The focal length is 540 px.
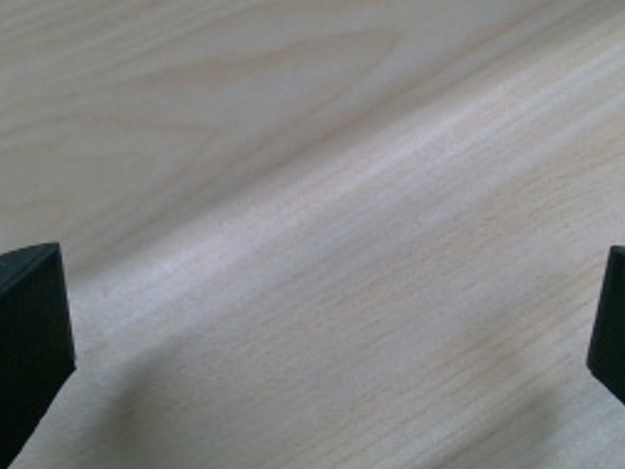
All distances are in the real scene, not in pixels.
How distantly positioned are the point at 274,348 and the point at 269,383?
10mm

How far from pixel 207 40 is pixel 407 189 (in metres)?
0.10

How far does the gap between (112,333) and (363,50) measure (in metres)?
0.13

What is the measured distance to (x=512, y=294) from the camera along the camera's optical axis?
0.530 ft

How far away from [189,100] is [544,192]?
125 mm

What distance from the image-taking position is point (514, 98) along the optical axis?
0.19 metres

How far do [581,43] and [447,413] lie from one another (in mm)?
146

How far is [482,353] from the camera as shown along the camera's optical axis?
15.4cm

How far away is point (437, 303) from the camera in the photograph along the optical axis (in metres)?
0.16

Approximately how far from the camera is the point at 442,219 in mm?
174

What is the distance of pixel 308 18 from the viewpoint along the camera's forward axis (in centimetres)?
20.7

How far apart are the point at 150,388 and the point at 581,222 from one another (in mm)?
140

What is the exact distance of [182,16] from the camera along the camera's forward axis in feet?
0.69

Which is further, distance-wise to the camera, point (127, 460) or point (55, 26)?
point (55, 26)

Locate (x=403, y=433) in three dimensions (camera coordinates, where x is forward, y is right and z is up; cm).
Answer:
(14.3, 2.4, -5.2)

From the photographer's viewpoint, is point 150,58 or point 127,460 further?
point 150,58

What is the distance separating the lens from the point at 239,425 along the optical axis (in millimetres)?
145

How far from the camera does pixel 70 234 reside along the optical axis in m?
0.17

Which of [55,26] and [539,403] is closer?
[539,403]

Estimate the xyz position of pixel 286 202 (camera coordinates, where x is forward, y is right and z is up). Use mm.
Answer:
(171, -8, 10)

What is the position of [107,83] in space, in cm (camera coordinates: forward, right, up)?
(19.4, -7.6, 5.6)
